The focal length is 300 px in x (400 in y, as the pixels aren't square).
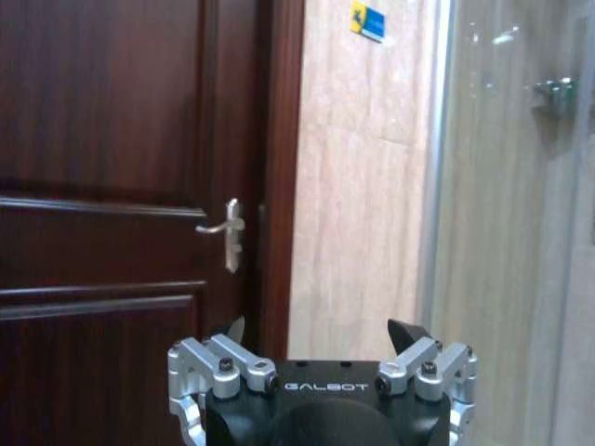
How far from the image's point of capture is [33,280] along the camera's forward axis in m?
0.630

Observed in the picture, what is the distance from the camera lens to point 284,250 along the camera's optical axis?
2.495ft

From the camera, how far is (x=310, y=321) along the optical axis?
2.740 feet

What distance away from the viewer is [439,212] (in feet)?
3.261

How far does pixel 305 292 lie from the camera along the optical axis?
82.1 cm

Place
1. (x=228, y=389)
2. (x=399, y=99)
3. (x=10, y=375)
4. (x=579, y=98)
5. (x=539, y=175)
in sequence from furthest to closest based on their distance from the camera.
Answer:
(x=399, y=99) → (x=539, y=175) → (x=579, y=98) → (x=10, y=375) → (x=228, y=389)

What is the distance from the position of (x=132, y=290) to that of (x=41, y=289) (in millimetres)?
169

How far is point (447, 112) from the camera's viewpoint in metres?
0.992

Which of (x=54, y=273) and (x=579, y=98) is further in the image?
(x=579, y=98)

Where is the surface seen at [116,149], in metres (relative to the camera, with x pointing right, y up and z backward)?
(-0.425, 0.131, -0.685)

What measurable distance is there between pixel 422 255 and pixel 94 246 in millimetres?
933

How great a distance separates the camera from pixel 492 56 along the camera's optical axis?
90.5 centimetres

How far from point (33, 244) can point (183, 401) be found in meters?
0.685

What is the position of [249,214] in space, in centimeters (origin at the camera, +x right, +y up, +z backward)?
(-14.5, 2.3, -82.5)

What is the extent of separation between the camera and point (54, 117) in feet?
2.080

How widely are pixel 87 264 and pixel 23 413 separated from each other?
0.260 m

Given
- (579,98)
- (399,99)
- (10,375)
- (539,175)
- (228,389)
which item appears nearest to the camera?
(228,389)

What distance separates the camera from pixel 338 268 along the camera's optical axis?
868 millimetres

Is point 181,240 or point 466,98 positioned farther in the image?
point 466,98

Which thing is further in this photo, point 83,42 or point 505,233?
point 505,233

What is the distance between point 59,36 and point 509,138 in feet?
3.670

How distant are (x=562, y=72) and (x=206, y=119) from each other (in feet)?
2.937

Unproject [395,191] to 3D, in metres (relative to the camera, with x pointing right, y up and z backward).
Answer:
(0.294, 0.080, -0.958)
